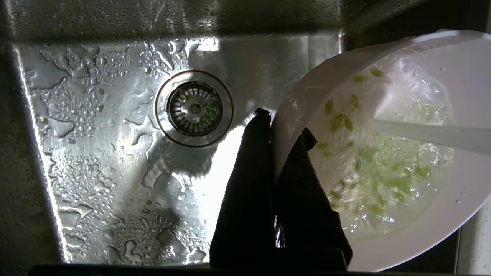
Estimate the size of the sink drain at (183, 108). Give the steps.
Real size ≈ 12.0 cm
Edge pixels: (155, 108), (232, 108)
Size in pixels = 232 - 155 = 77 px
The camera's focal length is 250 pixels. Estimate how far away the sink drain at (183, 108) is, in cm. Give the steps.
Depth = focal length * real size / size in pixels = 250 * 12.0 / 77 = 39.0 cm
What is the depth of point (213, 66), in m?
0.386
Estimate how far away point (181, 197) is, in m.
0.431
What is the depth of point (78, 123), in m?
0.388
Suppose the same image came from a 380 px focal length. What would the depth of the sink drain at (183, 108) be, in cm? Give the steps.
Depth = focal length * real size / size in pixels = 380 * 12.0 / 77 = 59.2 cm
